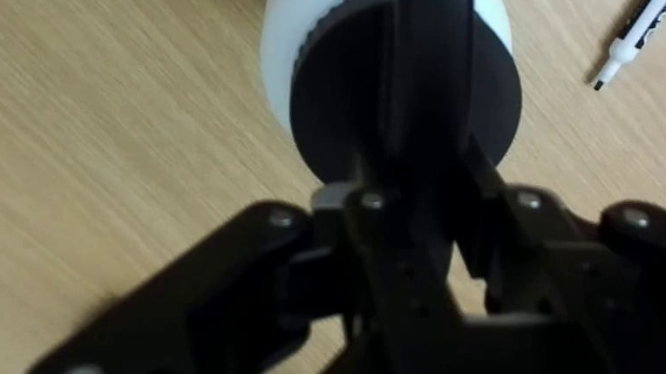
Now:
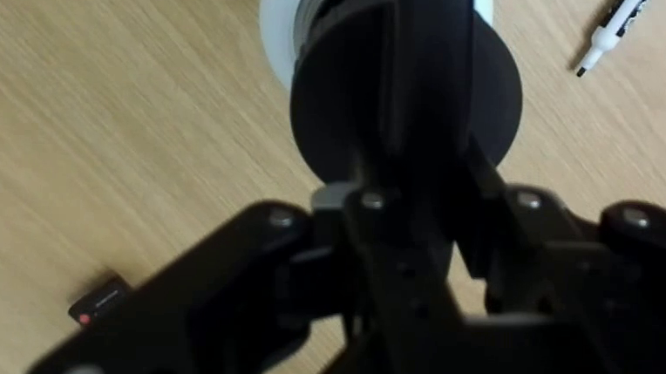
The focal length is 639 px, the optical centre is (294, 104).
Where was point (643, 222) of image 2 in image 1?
on the gripper
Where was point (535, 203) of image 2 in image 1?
on the gripper
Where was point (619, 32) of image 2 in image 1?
[638, 44]
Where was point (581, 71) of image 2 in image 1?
[598, 84]
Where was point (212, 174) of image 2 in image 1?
[218, 197]
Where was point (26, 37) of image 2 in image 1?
[22, 62]
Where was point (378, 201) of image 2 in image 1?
on the gripper
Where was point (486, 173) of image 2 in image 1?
on the gripper
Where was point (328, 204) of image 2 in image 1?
on the gripper
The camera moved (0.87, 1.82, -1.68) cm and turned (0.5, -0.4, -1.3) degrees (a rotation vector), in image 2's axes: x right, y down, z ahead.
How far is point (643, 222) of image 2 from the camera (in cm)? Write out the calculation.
In image 1: it moves with the camera, so can't triangulate
Depth by eye ≈ 11.8 cm
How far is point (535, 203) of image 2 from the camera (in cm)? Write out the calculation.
In image 1: it moves with the camera, so can't triangulate
Depth by eye ≈ 12.6 cm
